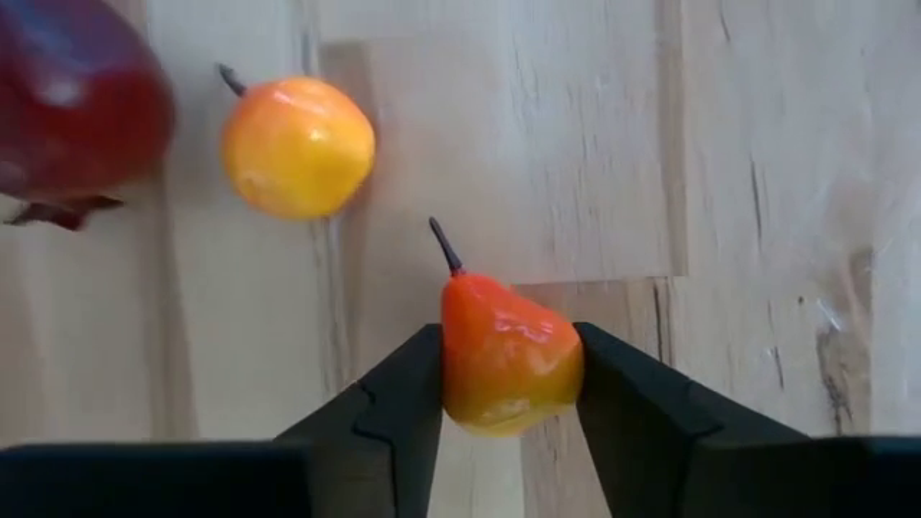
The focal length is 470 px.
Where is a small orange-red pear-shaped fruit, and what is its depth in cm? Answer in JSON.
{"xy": [507, 353], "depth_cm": 8.9}
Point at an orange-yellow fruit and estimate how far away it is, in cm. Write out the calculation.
Position in the image: (297, 144)
Opposite edges: (221, 137), (374, 157)
Size in the image = √((374 − 221)² + (157 − 137)²) = 154 px
True size ≈ 3.1 cm
Depth = focal length × true size / size in the image = 470 × 3.1 / 154 = 9.5 cm
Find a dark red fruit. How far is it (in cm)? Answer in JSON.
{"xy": [72, 94], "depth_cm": 8.5}
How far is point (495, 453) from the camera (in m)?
0.122
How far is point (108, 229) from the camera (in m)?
0.123
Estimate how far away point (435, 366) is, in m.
0.086
